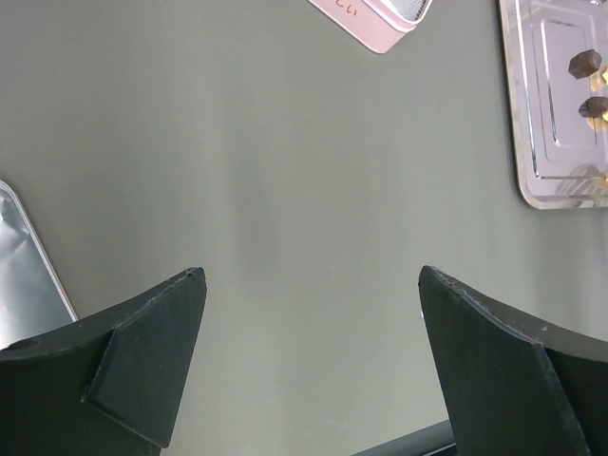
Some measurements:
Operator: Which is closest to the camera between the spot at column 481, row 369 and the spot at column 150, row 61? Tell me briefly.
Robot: Should be the spot at column 481, row 369.
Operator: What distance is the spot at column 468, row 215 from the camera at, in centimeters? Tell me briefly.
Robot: It's about 42.7 centimeters away.
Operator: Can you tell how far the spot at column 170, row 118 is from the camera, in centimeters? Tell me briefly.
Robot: 31.3 centimeters from the camera.
